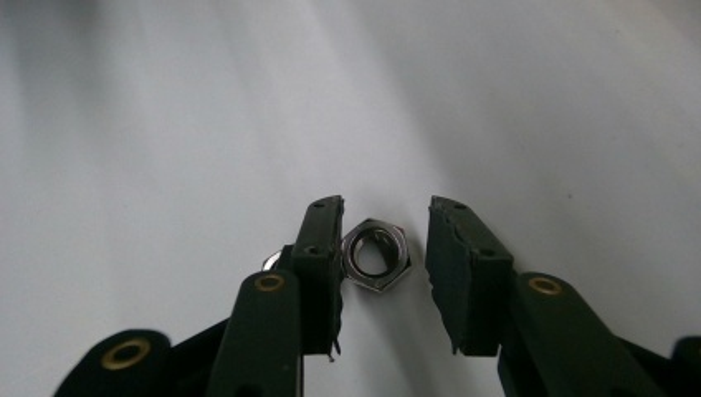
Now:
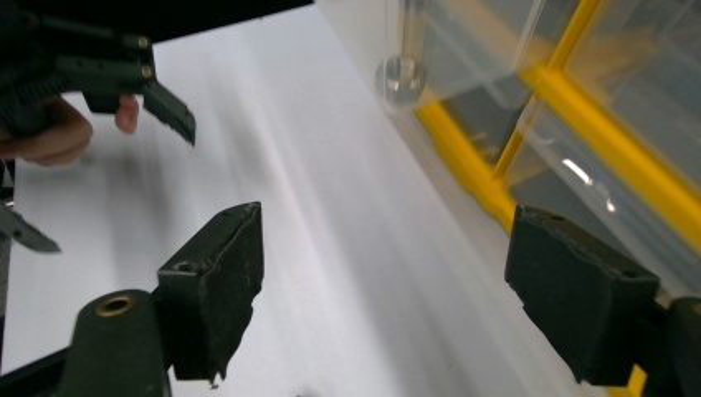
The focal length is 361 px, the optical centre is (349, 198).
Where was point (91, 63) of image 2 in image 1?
moved
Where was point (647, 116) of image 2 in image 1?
out of view
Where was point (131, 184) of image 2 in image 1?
out of view
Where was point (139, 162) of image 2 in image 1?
out of view
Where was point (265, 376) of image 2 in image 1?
[235, 222]
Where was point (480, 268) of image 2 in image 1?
[612, 56]
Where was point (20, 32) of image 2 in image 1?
moved
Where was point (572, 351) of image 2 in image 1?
on the gripper
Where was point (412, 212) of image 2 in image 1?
out of view
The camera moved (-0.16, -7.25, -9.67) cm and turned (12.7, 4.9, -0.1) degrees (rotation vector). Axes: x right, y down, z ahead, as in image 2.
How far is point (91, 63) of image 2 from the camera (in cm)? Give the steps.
In image 1: it moved, so can't triangulate
Depth by eye ≈ 20.5 cm
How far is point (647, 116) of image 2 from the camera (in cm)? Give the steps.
In image 1: out of view, so can't triangulate
Depth by eye ≈ 14.8 cm
